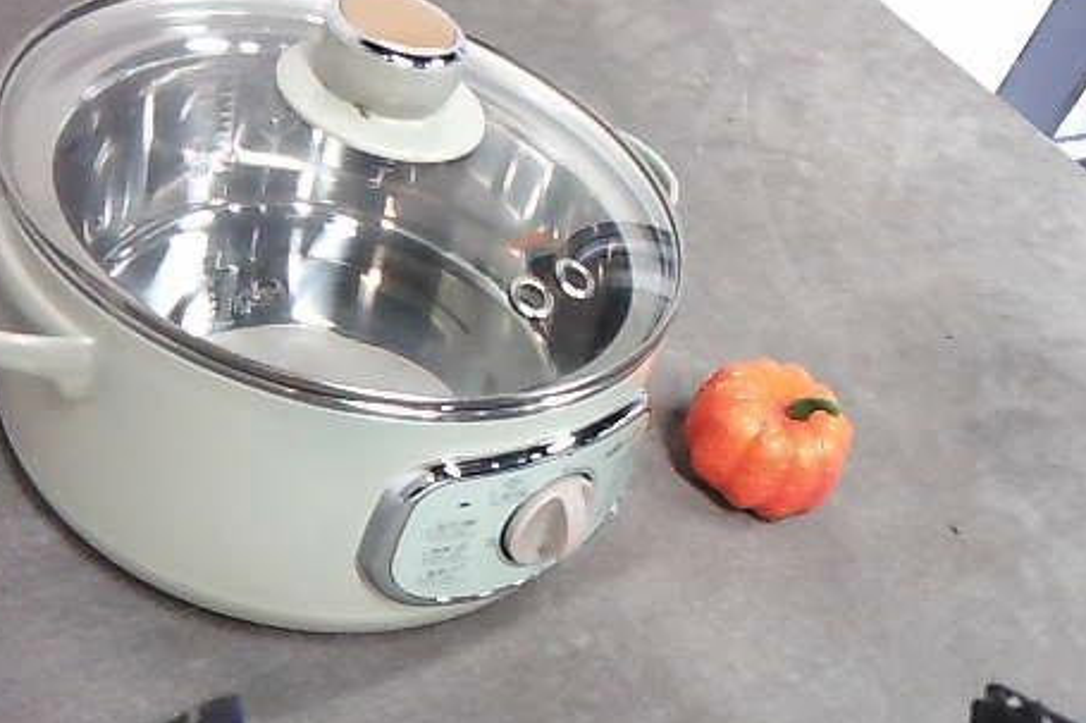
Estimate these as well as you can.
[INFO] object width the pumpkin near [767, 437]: 8 cm.
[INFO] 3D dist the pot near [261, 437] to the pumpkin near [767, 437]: 26 cm.
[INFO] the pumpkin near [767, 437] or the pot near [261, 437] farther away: The pumpkin.
